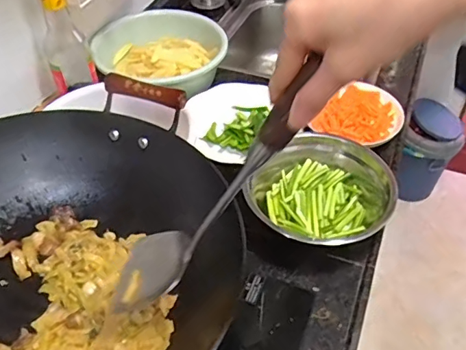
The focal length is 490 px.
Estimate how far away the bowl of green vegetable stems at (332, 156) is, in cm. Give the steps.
Opposite edges: (242, 189), (397, 189)
Actual span: about 22.7 cm
Span in the image = 397 - 242 = 155 px
Distance from the camera = focal length * actual span / span in the image = 490 * 22.7 / 155 = 71.8 cm
